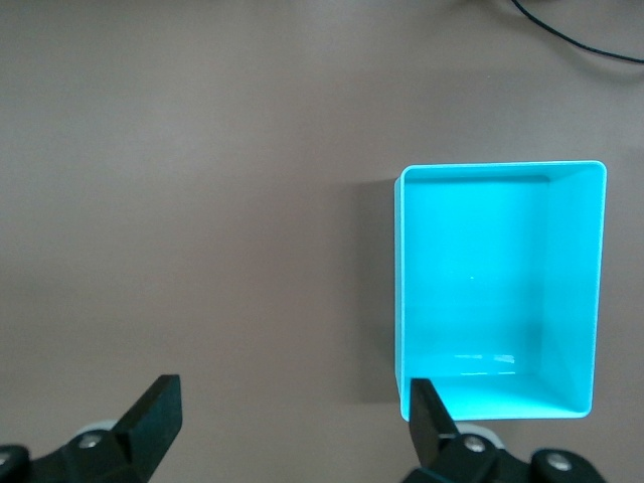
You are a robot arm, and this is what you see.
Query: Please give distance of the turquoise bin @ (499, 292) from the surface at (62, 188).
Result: Looks like 658mm.
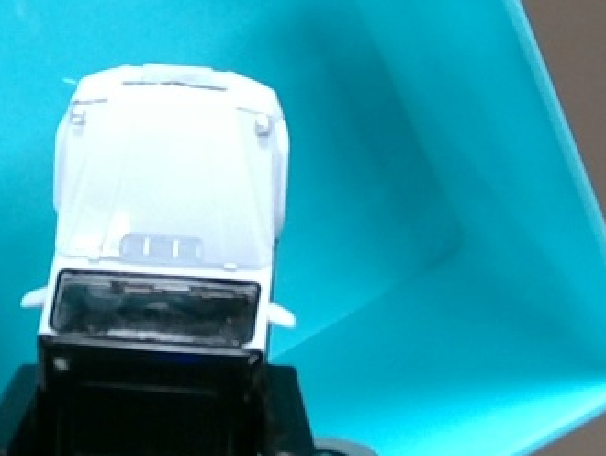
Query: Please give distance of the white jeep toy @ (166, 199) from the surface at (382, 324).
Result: Looks like 199mm.
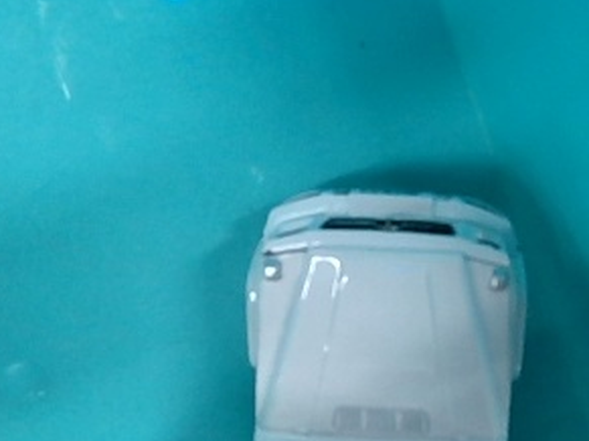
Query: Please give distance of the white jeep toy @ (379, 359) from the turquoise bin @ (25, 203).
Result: Looks like 78mm.
